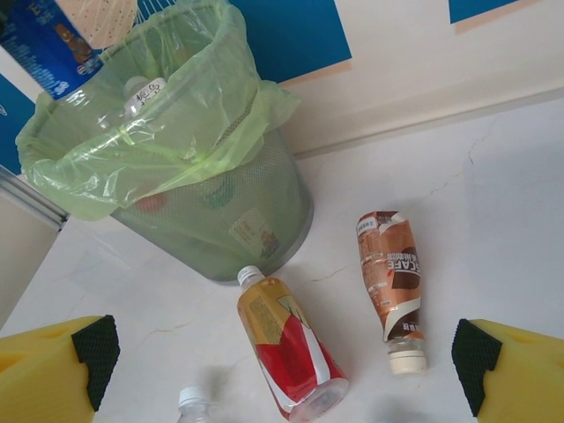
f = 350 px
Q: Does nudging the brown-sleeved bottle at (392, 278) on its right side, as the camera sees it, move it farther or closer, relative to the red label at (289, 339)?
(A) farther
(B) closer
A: B
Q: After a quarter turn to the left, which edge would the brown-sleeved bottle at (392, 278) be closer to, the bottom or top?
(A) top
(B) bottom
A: A
